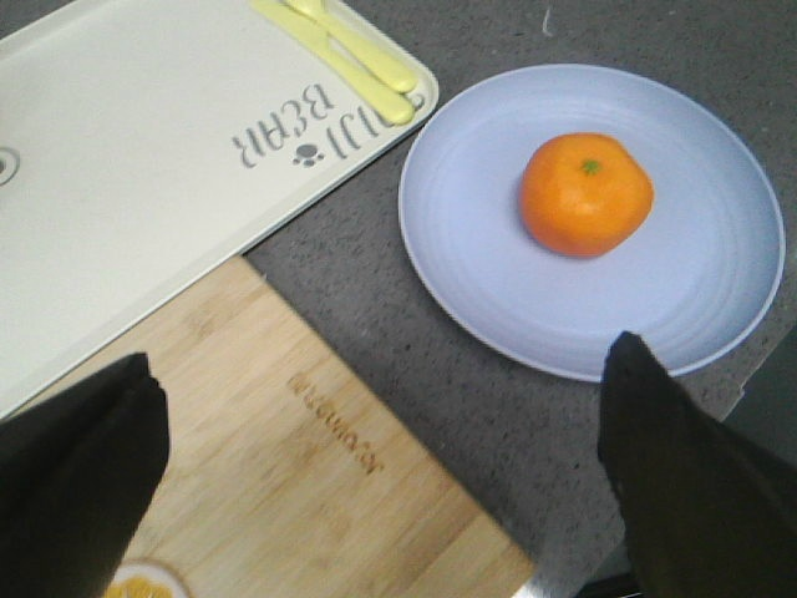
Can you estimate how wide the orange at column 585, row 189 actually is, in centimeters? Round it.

Approximately 7 cm

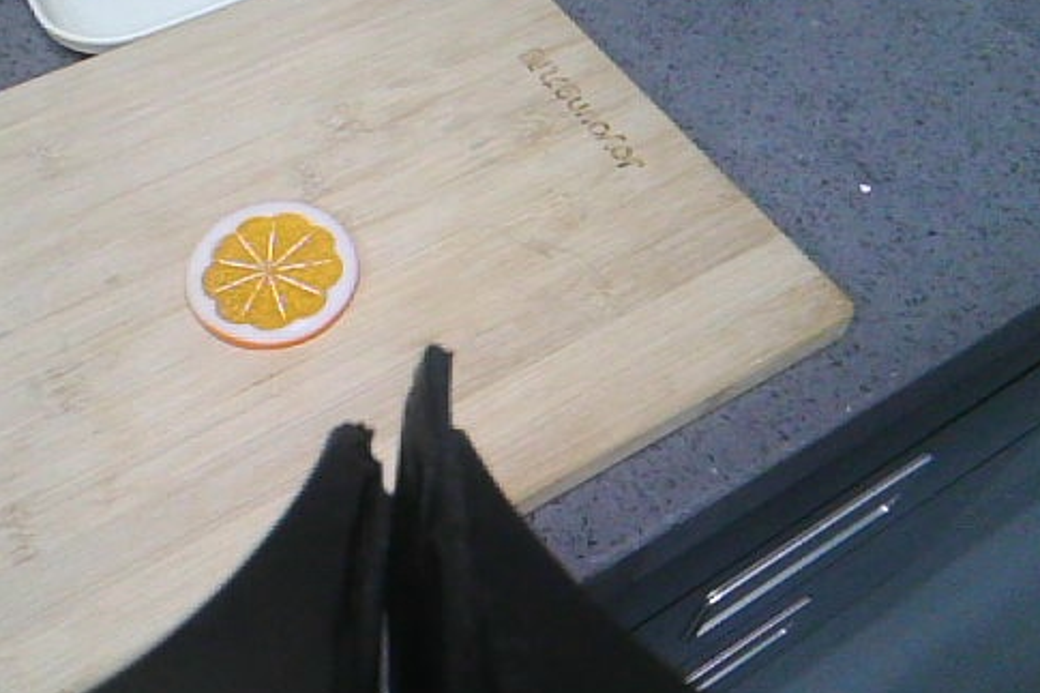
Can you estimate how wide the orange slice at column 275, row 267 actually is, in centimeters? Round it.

Approximately 6 cm

